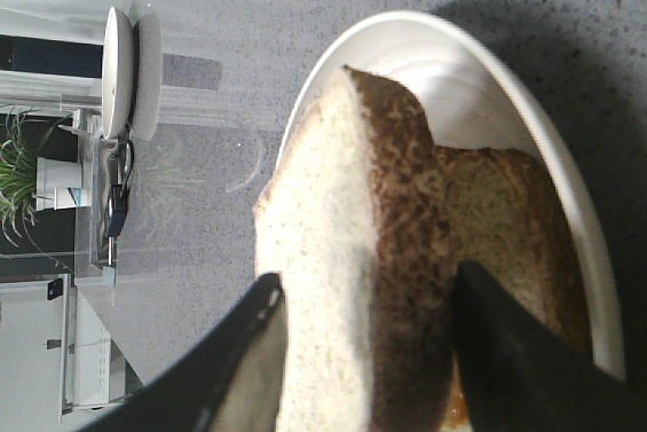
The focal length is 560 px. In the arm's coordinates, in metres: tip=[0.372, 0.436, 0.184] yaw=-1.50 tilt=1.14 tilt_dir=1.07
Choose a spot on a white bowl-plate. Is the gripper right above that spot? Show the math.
White bowl-plate: at (476, 103)
Where the gripper would land: (377, 311)
Error right in the image ≈ -0.026 m (measured in the arm's xy plane; from this camera angle, the point appears right of the landing spot)
Error up in the image ≈ 0.056 m
Image right, in the arm's axes = (cos(yaw), sin(yaw)) = (cos(-1.50), sin(-1.50)) = (0.071, -0.997)
Image up, in the arm's axes = (-sin(yaw), cos(yaw)) = (0.997, 0.071)
Move = error right × image right + error up × image up = -0.026 × (0.071, -0.997) + 0.056 × (0.997, 0.071) = (0.054, 0.030) m
Goal = tip + move = (0.372, 0.436) + (0.054, 0.030) = (0.426, 0.466) m
Distance to move = √(0.054² + 0.030²) = 0.062 m
Lined up (within 0.02 m)? 0.062 ≥ 0.02, so no
